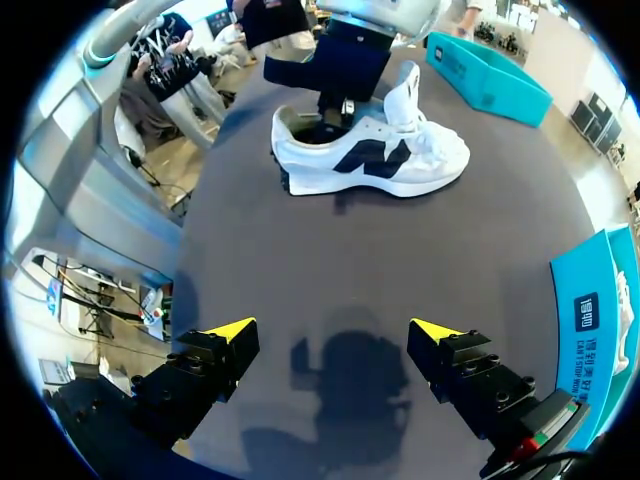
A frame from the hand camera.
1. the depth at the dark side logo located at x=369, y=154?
about 23.2 cm
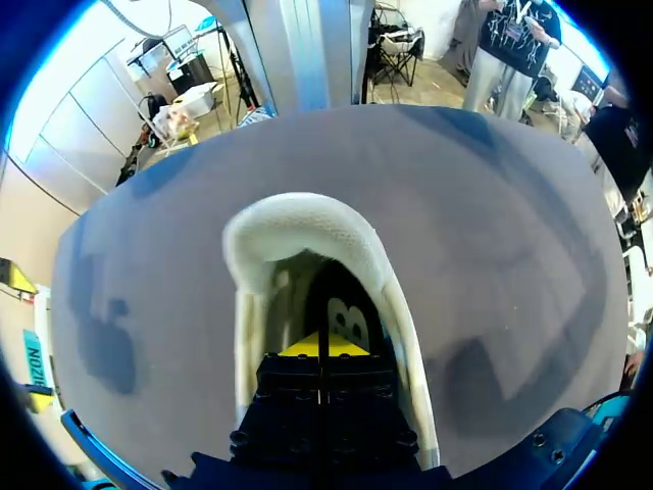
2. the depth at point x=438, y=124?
about 21.9 cm
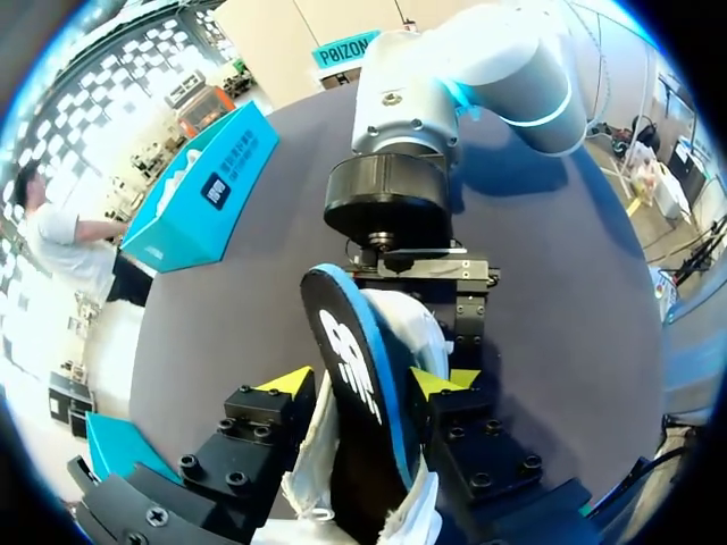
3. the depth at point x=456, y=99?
about 17.1 cm
